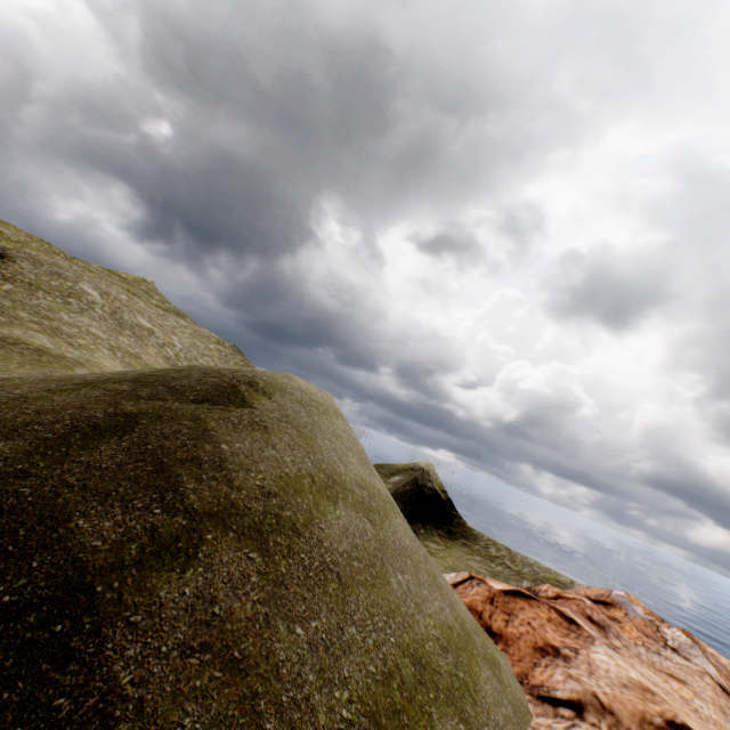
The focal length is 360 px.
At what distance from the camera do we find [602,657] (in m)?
10.9

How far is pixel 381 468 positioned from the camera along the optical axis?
31906mm

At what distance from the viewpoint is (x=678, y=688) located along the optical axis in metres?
12.7

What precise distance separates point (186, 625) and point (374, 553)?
3.82 metres

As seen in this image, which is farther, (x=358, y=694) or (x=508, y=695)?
(x=508, y=695)

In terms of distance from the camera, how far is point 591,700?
904 centimetres

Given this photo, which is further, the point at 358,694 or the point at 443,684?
the point at 443,684

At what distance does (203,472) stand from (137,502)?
1062 mm

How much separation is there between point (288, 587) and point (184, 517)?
189cm

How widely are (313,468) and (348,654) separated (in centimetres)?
340

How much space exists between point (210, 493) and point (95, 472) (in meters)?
1.82

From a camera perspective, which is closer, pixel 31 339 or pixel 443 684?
pixel 443 684

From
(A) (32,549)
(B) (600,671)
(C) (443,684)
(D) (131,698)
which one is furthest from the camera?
(B) (600,671)

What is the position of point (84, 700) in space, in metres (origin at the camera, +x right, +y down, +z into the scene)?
(-2.76, 3.31, 3.59)

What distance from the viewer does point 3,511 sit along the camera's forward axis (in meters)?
5.00

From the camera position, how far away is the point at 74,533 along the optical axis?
4879 mm

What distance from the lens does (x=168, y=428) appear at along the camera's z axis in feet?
23.4

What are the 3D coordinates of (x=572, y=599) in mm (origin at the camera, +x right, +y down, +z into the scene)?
(8490, 9613, 14969)

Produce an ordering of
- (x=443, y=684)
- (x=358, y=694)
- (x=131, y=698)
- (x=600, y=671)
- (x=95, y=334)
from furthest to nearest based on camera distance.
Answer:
(x=95, y=334) → (x=600, y=671) → (x=443, y=684) → (x=358, y=694) → (x=131, y=698)

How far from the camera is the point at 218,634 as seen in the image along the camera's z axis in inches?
177

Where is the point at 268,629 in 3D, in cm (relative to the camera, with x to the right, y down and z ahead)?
(-129, 352, 487)

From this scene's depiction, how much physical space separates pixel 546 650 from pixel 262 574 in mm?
10716

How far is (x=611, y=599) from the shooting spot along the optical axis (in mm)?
19438
